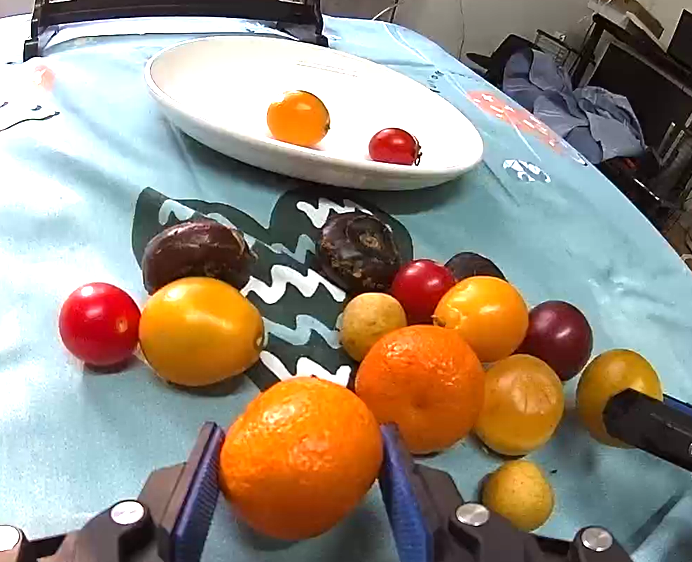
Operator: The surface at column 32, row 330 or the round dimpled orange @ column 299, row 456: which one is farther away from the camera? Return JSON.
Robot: {"answer": "surface at column 32, row 330"}
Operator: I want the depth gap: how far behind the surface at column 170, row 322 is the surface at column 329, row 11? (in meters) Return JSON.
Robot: {"answer_m": 0.925}
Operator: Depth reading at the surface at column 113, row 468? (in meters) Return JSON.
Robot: {"answer_m": 0.110}
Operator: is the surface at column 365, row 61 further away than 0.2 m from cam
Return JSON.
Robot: {"answer": true}
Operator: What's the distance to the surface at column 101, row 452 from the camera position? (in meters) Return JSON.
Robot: {"answer_m": 0.112}
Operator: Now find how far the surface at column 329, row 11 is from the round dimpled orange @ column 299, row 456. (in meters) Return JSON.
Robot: {"answer_m": 1.250}
